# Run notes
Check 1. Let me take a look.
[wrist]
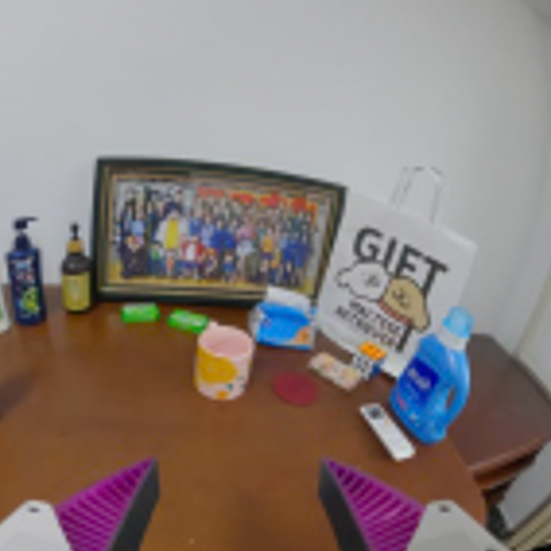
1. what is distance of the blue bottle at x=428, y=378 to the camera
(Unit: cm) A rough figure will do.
approximately 55 cm
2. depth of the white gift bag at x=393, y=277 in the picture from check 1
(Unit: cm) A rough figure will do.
approximately 70 cm
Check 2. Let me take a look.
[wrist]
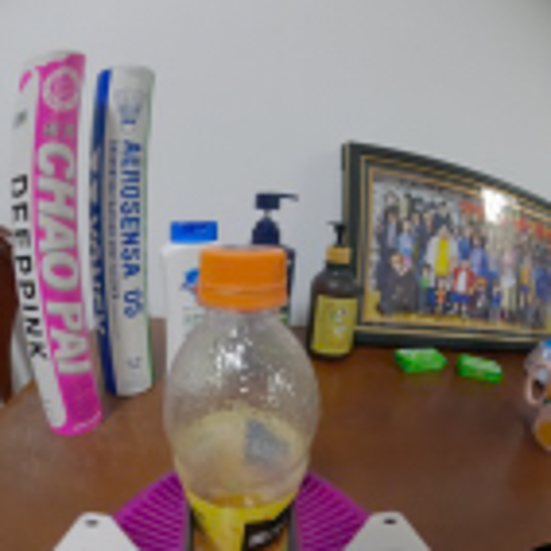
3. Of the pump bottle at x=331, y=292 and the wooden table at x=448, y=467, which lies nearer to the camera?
the wooden table
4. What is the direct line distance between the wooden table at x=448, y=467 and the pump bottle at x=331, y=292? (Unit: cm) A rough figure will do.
approximately 28 cm
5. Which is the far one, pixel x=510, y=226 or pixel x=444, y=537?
pixel x=510, y=226
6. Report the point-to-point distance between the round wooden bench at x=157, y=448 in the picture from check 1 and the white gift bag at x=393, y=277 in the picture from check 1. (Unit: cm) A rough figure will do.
approximately 57 cm
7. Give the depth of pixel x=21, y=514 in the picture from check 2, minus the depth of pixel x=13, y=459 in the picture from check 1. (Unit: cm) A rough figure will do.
-15 cm
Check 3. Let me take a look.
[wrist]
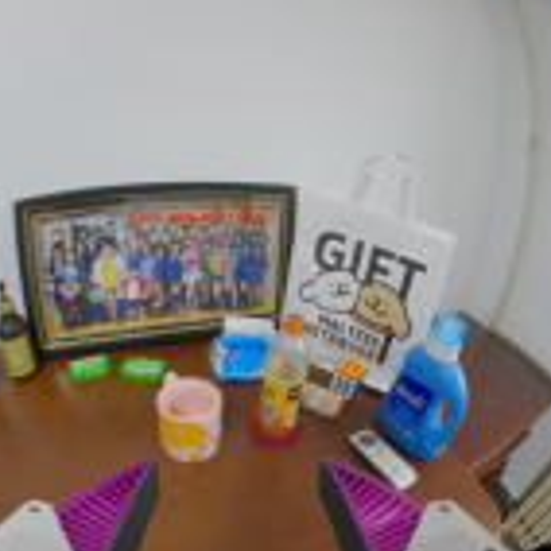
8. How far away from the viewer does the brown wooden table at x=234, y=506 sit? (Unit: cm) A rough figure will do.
approximately 38 cm
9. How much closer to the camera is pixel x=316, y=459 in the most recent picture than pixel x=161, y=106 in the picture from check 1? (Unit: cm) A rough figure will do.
24 cm
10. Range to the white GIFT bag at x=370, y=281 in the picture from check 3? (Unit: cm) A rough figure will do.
approximately 63 cm
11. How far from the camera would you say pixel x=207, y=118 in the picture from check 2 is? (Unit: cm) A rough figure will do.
approximately 59 cm
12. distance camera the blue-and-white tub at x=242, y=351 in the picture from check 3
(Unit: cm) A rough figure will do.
approximately 64 cm
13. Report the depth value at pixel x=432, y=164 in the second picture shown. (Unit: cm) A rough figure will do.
approximately 55 cm
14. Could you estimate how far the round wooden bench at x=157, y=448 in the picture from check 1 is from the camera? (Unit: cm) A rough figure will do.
approximately 42 cm
